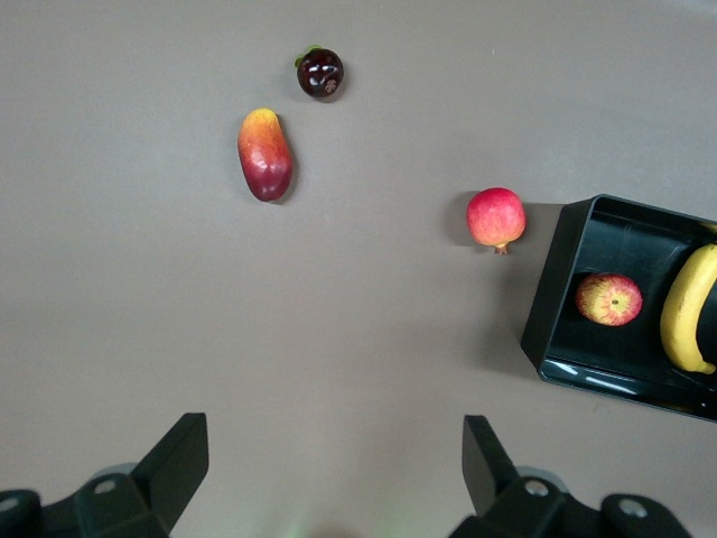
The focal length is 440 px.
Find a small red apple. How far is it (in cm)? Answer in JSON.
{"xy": [608, 297], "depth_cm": 56.4}
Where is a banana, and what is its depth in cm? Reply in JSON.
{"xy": [696, 279], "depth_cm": 58.7}
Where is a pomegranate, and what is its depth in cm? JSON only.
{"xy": [494, 213], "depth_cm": 55.1}
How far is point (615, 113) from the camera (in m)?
0.592
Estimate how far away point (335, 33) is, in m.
0.587
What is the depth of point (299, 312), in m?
0.648
